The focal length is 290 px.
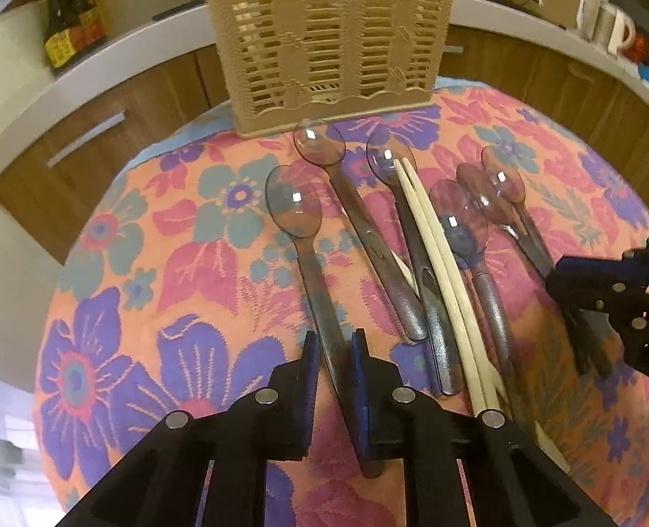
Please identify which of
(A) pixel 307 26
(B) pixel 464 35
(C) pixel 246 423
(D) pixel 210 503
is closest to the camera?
(D) pixel 210 503

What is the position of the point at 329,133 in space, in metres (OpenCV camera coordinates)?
(0.003, -0.103, 0.213)

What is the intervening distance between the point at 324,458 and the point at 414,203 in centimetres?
13.9

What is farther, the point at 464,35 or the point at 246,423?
the point at 464,35

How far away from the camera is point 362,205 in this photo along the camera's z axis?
0.17 m

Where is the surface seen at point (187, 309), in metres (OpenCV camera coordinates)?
(-0.073, 0.024, 0.142)

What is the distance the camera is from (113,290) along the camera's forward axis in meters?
0.15

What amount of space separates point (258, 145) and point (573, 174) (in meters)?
0.29

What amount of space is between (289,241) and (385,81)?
162 millimetres

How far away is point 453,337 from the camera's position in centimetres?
12.5

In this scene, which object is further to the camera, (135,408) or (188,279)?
(188,279)

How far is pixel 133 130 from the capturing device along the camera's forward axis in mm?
293

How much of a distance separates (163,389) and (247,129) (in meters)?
0.19

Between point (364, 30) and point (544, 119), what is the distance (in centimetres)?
24.9

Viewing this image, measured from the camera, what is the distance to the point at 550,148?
0.693ft

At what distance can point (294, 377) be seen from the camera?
90 mm

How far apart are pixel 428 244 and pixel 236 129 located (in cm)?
17.7

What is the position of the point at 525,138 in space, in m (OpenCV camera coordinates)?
(0.196, -0.125, 0.216)

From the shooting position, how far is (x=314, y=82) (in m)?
0.19

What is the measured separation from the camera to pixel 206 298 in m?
0.14

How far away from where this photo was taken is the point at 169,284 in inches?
5.91

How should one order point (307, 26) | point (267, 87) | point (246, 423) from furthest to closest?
point (267, 87) → point (307, 26) → point (246, 423)

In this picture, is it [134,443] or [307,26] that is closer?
[134,443]
